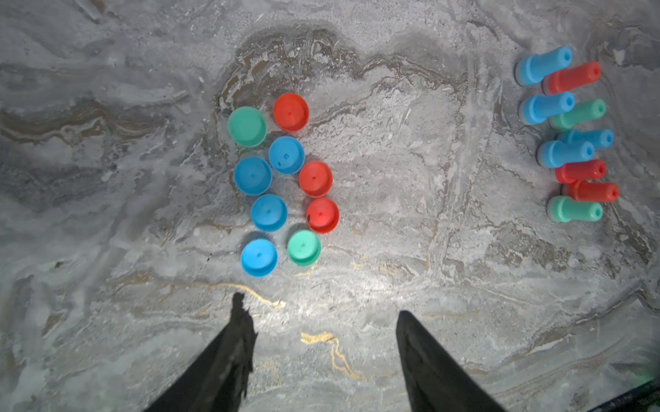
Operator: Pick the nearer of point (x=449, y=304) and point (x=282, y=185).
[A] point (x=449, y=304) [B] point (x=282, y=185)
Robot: B
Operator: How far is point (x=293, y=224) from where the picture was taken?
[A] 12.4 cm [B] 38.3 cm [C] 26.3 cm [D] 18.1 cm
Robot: D
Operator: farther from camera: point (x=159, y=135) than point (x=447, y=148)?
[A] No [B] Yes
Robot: A
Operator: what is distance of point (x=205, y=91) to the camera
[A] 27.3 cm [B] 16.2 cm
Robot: B
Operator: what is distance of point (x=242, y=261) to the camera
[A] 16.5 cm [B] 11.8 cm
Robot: A
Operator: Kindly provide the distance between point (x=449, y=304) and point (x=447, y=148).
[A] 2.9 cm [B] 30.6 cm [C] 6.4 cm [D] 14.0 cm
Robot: D
